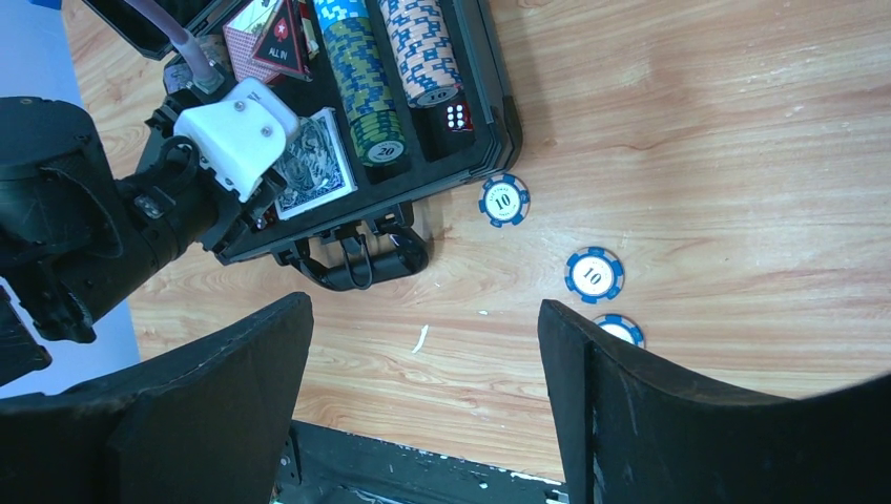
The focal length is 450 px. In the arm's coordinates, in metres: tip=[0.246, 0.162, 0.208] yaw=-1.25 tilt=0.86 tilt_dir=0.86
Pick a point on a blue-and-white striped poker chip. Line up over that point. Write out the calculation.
Blue-and-white striped poker chip: at (595, 272)
Going straight down, the gripper lands at: (579, 233)
Error right in the image ~ 0.011 m
Error up in the image ~ -0.026 m
Image right, in the arm's axes = (cos(yaw), sin(yaw)) = (cos(-1.25), sin(-1.25)) = (0.315, -0.949)
Image up, in the arm's axes = (-sin(yaw), cos(yaw)) = (0.949, 0.315)
Move = error right * image right + error up * image up = 0.011 * (0.315, -0.949) + (-0.026) * (0.949, 0.315) = (-0.021, -0.019) m
New position = tip + move = (0.246, 0.162) + (-0.021, -0.019) = (0.225, 0.143) m
Length of the move = sqrt((-0.021)**2 + (-0.019)**2) = 0.028 m
Lined up before the move (within 0.02 m)? 0.028 >= 0.02, so no
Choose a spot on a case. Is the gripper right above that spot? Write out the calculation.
Case: at (447, 160)
Going straight down, the gripper lands at: (579, 233)
Error right in the image ~ -0.075 m
Error up in the image ~ 0.051 m
Image right, in the arm's axes = (cos(yaw), sin(yaw)) = (cos(-1.25), sin(-1.25)) = (0.315, -0.949)
Image up, in the arm's axes = (-sin(yaw), cos(yaw)) = (0.949, 0.315)
Move = error right * image right + error up * image up = -0.075 * (0.315, -0.949) + 0.051 * (0.949, 0.315) = (0.025, 0.087) m
New position = tip + move = (0.246, 0.162) + (0.025, 0.087) = (0.271, 0.249) m
Length of the move = sqrt(0.025**2 + 0.087**2) = 0.091 m
Lined up (within 0.02 m)? 0.091 >= 0.02, so no
